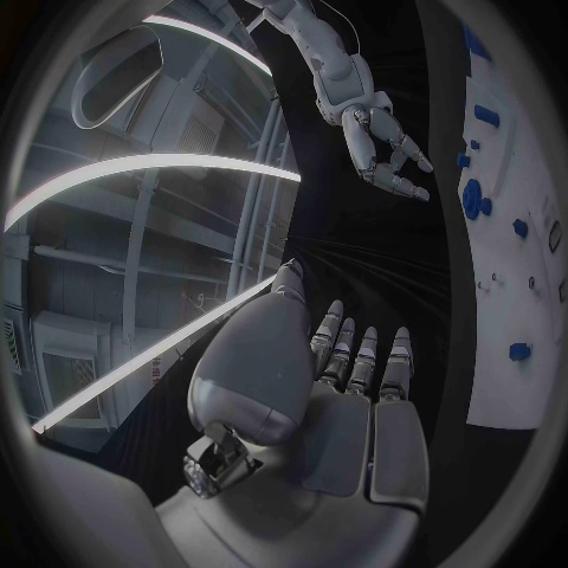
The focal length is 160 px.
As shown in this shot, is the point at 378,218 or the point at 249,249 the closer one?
the point at 378,218

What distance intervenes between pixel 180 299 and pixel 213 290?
1.799ft

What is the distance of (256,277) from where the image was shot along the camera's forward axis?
2945 millimetres

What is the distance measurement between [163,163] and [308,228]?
4.635 ft

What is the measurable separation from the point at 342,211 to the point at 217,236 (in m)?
1.816

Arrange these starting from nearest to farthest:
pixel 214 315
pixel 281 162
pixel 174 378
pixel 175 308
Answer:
pixel 174 378 < pixel 214 315 < pixel 175 308 < pixel 281 162

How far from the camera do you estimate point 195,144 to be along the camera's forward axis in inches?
70.40

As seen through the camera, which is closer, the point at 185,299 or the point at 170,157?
the point at 170,157

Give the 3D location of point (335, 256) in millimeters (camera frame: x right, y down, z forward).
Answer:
(395, -198, 1223)

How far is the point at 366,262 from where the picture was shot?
1058mm

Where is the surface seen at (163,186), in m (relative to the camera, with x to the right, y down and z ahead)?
(-1.631, -1.079, 1.594)

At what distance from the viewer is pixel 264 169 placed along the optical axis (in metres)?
1.831

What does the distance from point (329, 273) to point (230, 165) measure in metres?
1.371

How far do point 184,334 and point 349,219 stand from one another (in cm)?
175.6

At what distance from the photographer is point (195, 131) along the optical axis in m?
1.724

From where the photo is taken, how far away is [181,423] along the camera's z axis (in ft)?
1.792

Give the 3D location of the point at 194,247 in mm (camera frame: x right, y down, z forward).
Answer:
(-1372, -473, 2135)

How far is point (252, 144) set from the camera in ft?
8.658

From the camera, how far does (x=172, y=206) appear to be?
5.792 feet

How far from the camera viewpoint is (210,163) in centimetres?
129.0

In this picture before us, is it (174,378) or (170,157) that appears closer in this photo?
(174,378)

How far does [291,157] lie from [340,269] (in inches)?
108.69

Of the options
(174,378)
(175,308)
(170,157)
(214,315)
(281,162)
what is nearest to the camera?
(174,378)
